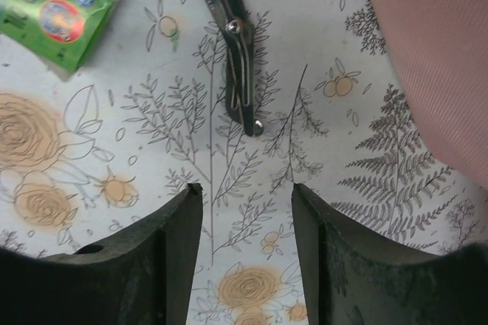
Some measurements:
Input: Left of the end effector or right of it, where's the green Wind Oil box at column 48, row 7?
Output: left
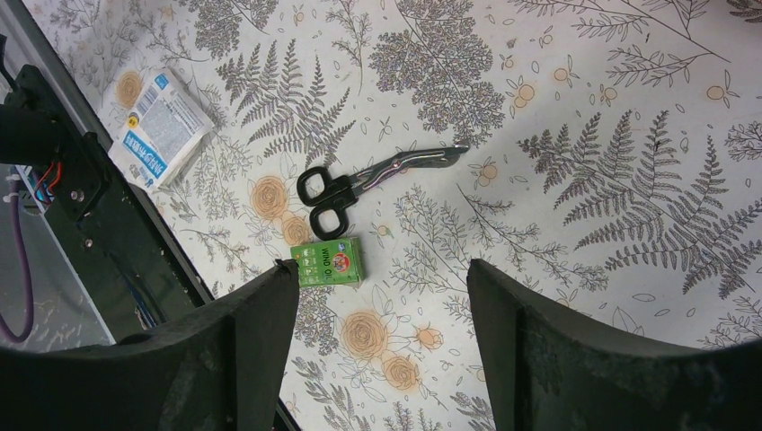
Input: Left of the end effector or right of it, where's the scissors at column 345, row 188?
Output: left
